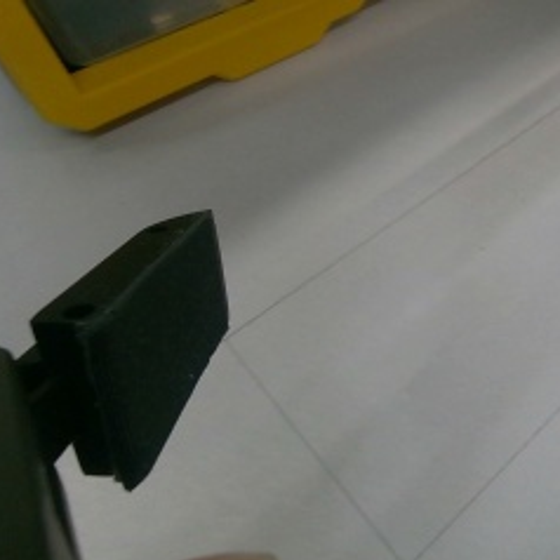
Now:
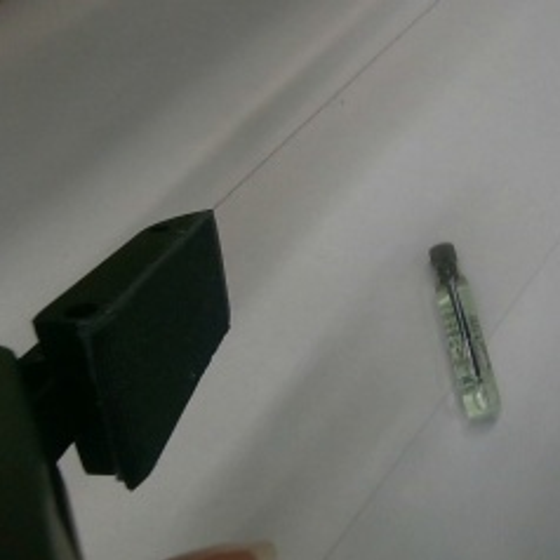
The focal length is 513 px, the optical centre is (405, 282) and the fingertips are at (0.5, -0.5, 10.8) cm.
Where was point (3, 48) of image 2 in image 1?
[344, 51]
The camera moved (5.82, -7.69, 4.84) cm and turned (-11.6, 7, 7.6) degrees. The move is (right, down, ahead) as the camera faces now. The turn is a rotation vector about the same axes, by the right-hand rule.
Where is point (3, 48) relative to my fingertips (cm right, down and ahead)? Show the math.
Match in image 1: (344, 51)
Lens distortion: small
Corrected for the turn = (344, 51) rotated by (11.6, -7, -7.6) degrees = (225, -81)
Shift in x = 225 - 3 = 222 px
Pixels from centre = 225 - 405 = -180 px
Depth = (focal length · move right - pixels from centre · move ahead) / shift = (513 · 5.82 - (-180) · 4.84) / 222 = (2985.66 - (-871.2)) / 222 = 3856.86 / 222 = 17.4 cm
Right of the camera ≈ -13.8 cm
Down from the camera ≈ -8.1 cm
Offset = (right, down, depth) - fingertips = (-13.8, -8.1, 17.4) - (0.5, -0.5, 10.8) = (-14.3, -7.6, 6.6) cm
Between the fingers? no
